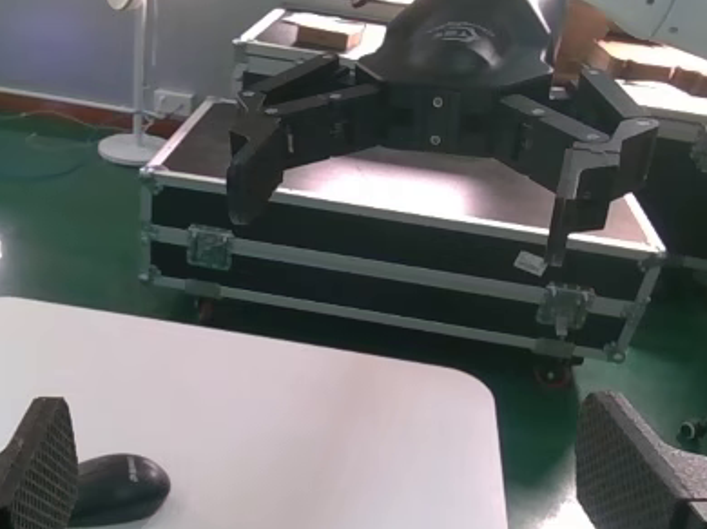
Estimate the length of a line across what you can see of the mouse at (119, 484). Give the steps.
True size ≈ 5.3 cm
Opposite edges: (119, 455), (119, 522)
Size in pixels = 522 − 455 = 67 px
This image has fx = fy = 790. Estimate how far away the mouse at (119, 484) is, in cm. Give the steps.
Distance from the camera = focal length × true size ÷ size in pixels = 790 × 5.3 ÷ 67 = 62.5 cm
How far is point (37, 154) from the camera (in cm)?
322.1
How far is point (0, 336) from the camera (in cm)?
83.1
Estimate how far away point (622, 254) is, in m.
1.766
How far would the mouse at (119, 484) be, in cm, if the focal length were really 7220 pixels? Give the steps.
Distance from the camera = focal length × true size ÷ size in pixels = 7220 × 5.3 ÷ 67 = 571.1 cm
